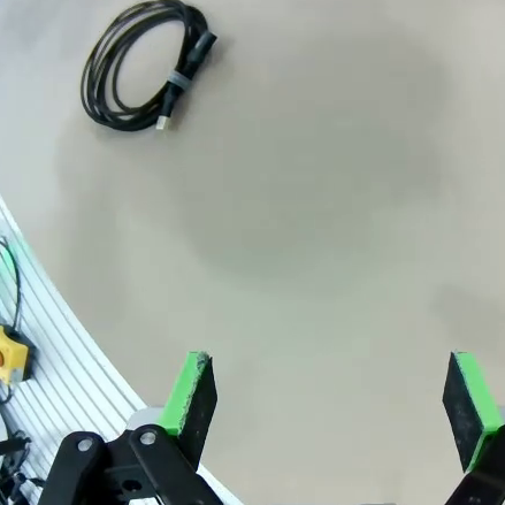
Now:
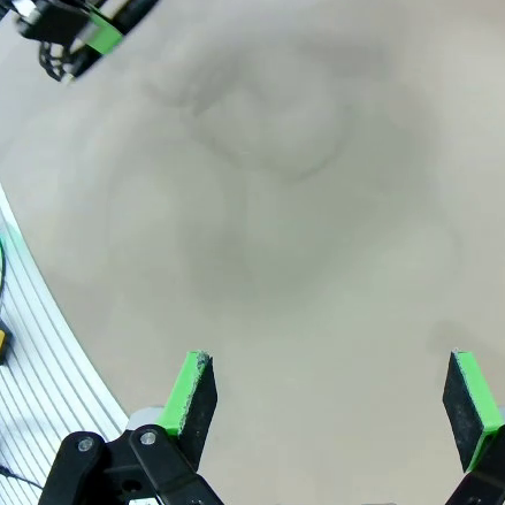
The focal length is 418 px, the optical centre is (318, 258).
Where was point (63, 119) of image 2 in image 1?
[56, 121]
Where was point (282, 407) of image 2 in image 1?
[329, 412]
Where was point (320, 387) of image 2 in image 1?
[368, 388]
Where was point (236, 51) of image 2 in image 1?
[234, 26]
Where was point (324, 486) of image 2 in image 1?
[380, 488]
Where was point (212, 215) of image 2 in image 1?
[230, 212]
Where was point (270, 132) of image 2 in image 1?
[284, 113]
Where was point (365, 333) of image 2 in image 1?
[412, 327]
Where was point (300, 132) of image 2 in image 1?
[318, 110]
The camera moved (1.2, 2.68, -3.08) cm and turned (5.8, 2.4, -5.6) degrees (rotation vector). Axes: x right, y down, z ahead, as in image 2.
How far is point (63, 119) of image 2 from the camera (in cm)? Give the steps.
Same point in image 1: (56, 121)
Lens distortion: too large to triangulate
Estimated depth: about 45.0 cm
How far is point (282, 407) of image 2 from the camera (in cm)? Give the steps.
Same point in image 1: (329, 412)
Lens distortion: too large to triangulate
Estimated depth: about 31.7 cm
